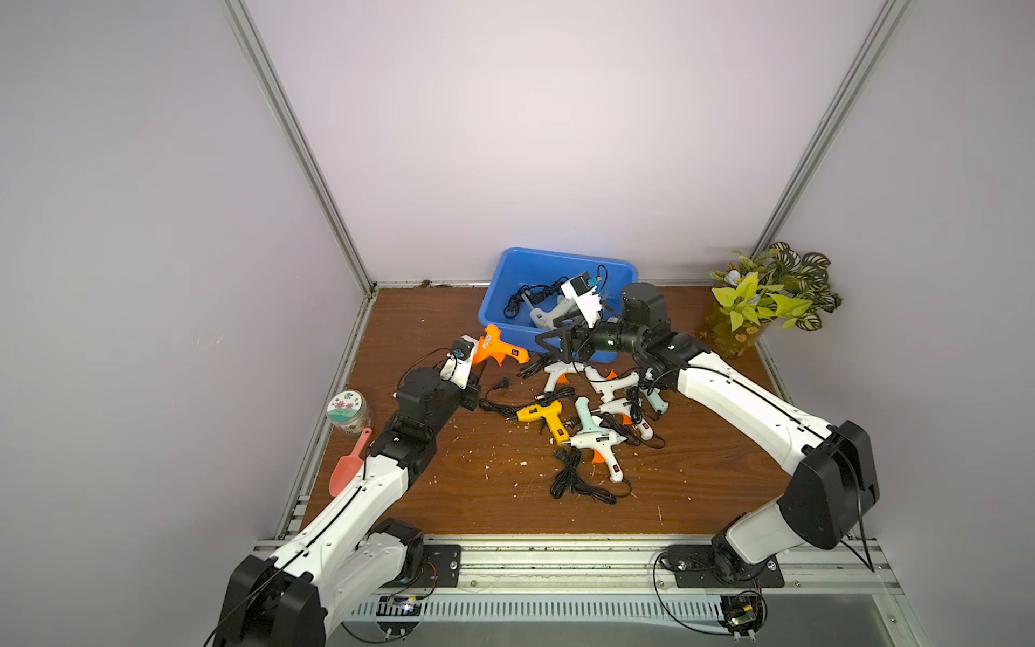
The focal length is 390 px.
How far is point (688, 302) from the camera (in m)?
1.23
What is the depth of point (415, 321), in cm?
116.8
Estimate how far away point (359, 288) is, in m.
1.25
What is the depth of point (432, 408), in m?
0.62
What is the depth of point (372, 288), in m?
1.27
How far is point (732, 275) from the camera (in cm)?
91.5
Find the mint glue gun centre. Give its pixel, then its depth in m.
(588, 424), 0.913 m
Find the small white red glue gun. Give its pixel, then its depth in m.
(622, 407), 0.941 m
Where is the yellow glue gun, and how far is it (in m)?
(551, 411), 0.942 m
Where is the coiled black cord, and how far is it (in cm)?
(570, 456), 87.0 cm
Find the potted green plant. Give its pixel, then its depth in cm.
(759, 292), 95.5 cm
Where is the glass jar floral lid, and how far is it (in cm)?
(348, 410), 88.1 cm
